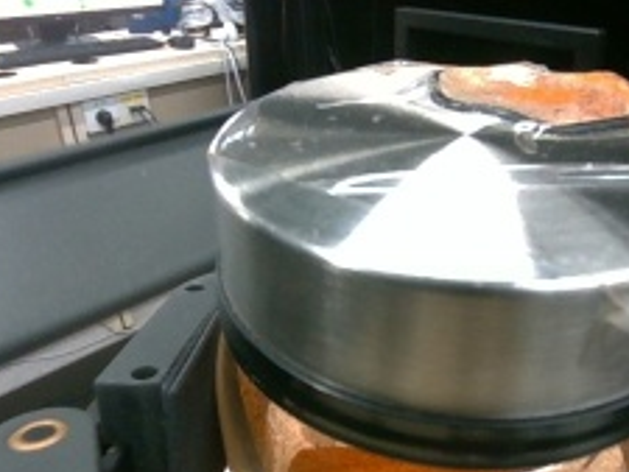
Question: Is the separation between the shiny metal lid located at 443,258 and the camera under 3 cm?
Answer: No

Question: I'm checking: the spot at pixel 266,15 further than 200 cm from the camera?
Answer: No

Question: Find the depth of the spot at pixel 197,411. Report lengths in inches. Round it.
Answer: Roughly 3 in from the viewpoint.

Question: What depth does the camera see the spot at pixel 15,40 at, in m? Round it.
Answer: It's 1.75 m away.

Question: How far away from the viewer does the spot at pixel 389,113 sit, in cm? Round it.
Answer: Depth: 8 cm.

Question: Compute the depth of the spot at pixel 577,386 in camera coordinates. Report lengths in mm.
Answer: About 58 mm from the camera.

